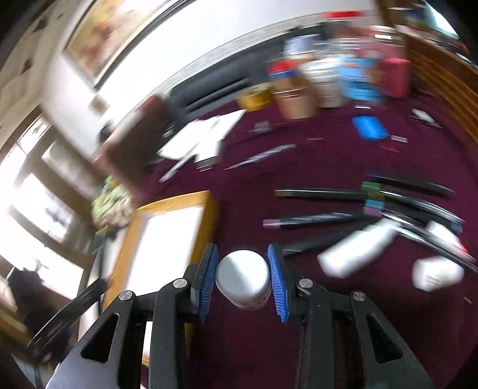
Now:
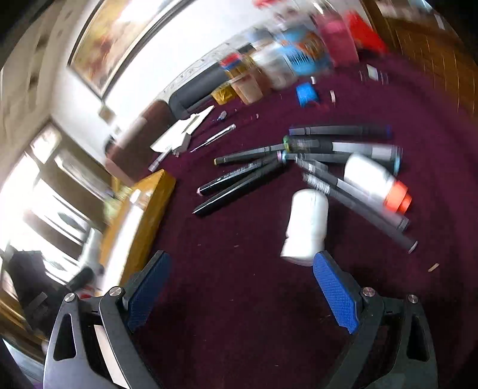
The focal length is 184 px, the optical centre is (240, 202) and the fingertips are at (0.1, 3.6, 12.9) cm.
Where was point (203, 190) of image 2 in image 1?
[282, 224]
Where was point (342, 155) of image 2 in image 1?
[426, 214]
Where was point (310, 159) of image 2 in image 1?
[400, 213]
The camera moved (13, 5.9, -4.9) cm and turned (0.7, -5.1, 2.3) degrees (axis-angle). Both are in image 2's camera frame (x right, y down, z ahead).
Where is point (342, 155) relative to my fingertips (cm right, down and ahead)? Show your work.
Match in image 1: (426, 214)
Lens distortion: too large to triangulate
Depth by eye ~ 17.1 cm
Right of the camera ~ 11.0 cm
Down from the camera ~ -5.0 cm
From the fingertips = (right, down, depth) - fingertips = (11.0, -5.0, 17.1) - (0.1, 3.6, 12.9) = (10.9, -8.6, 4.2) cm
Between the fingers? no
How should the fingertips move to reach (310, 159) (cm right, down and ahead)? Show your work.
Match in image 1: (400, 213)
Lens distortion: too large to triangulate
Depth by eye ~ 19.6 cm
Right of the camera ~ 8.1 cm
Down from the camera ~ -5.0 cm
From the fingertips = (right, down, depth) - fingertips = (8.1, -5.0, 19.6) - (0.1, 3.6, 12.9) = (8.0, -8.6, 6.7) cm
Between the fingers? no
